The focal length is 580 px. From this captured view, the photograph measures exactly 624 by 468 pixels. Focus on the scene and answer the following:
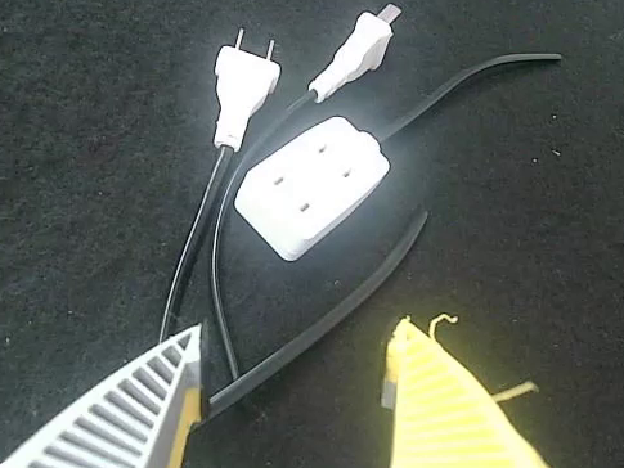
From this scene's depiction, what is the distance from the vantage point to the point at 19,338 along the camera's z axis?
15.9cm

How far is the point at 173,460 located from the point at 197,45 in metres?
0.17

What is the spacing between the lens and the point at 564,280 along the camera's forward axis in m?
0.23

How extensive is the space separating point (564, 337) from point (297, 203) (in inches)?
4.27

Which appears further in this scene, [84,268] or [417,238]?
[417,238]

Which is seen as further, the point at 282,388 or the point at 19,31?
the point at 19,31

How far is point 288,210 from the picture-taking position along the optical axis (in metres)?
0.18

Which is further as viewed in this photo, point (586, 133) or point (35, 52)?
point (586, 133)

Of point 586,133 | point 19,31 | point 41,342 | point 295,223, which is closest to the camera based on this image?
point 41,342

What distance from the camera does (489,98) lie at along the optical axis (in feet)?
0.85

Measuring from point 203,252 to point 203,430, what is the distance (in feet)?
0.18

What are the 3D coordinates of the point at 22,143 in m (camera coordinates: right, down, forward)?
(-0.094, -0.030, 0.184)

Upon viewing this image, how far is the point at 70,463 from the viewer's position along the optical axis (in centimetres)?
8.2

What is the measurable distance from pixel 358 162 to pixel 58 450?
0.14m

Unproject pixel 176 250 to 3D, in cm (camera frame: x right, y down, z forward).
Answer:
(-4.3, 0.5, 18.4)

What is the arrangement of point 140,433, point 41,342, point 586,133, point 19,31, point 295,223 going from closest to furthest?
1. point 140,433
2. point 41,342
3. point 295,223
4. point 19,31
5. point 586,133

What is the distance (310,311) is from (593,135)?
160 millimetres

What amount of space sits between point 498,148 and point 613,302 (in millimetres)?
72

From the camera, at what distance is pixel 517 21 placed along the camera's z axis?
11.32 inches

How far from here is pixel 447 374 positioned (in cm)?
10.8

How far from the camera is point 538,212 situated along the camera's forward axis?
0.780ft

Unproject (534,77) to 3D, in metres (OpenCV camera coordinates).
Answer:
(0.099, -0.070, 0.273)

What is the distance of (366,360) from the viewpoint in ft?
0.62
